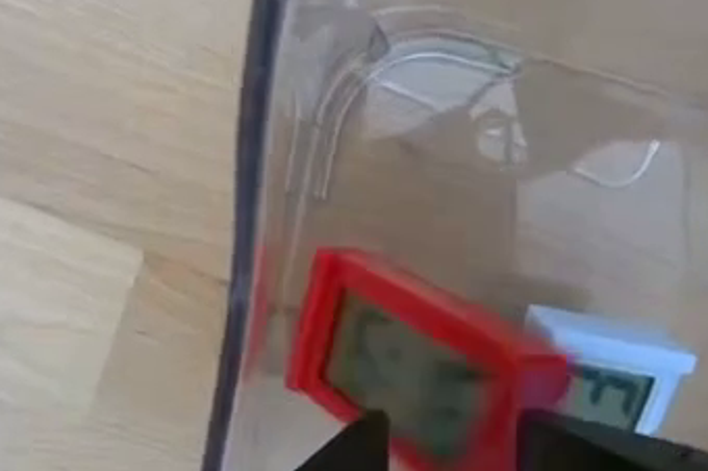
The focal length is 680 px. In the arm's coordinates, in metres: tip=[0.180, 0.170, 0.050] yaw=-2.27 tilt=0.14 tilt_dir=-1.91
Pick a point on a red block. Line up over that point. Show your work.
Red block: pixel (421, 372)
Going straight down, the gripper lands at: (434, 383)
Offset right in the picture ≈ -0.002 m
Offset up in the picture ≈ -0.001 m
Picture right, in the arm's axes = (cos(yaw), sin(yaw)) = (cos(-2.27), sin(-2.27)) = (-0.644, -0.765)
Picture up, in the arm's axes = (-sin(yaw), cos(yaw)) = (0.765, -0.644)
Move = offset right * picture right + offset up * picture up = -0.002 * (-0.644, -0.765) + (-0.001) * (0.765, -0.644) = (0.001, 0.002) m
Goal = tip + move = (0.180, 0.170) + (0.001, 0.002) = (0.181, 0.172) m
Length of the move = sqrt(0.001^2 + 0.002^2) = 0.002 m
Already lined up (within 0.02 m)? 0.002 < 0.02, so yes
